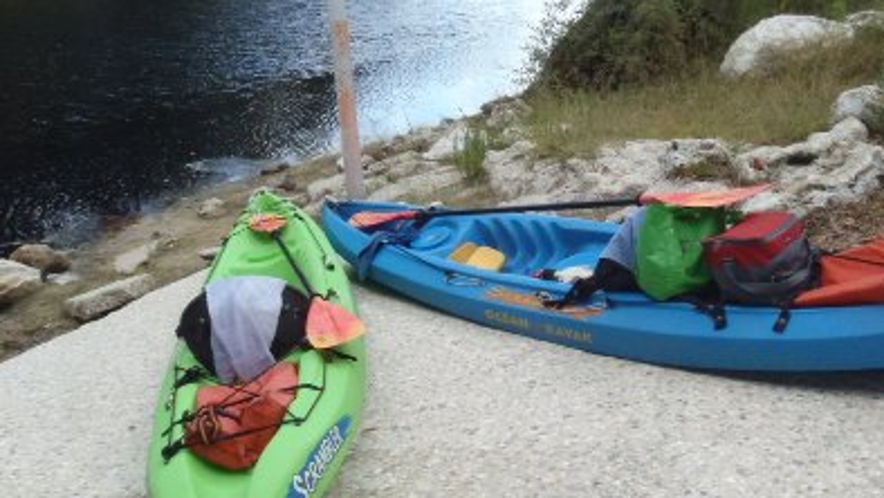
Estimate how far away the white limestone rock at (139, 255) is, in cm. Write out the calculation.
Opposite edges: (113, 268), (158, 247)
True span ≈ 40.6 cm
Apparent span = √((158 - 113)² + (268 - 247)²) = 50 px
Focal length ≈ 920 px
Distance from the camera = focal length · true span / apparent span = 920 · 40.6 / 50 = 747.0 cm
